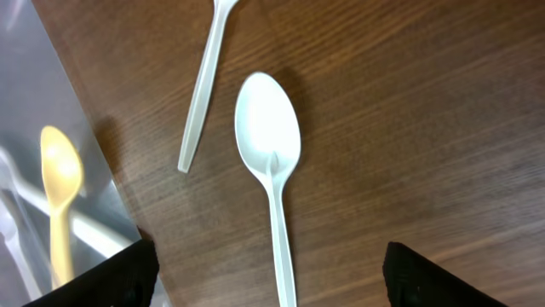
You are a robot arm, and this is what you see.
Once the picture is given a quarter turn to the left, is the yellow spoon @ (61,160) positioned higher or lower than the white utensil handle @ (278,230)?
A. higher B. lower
B
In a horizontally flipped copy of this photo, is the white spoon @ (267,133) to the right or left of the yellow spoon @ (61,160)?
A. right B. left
B
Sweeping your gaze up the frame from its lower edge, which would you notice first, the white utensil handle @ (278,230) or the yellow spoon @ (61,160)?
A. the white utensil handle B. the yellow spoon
A
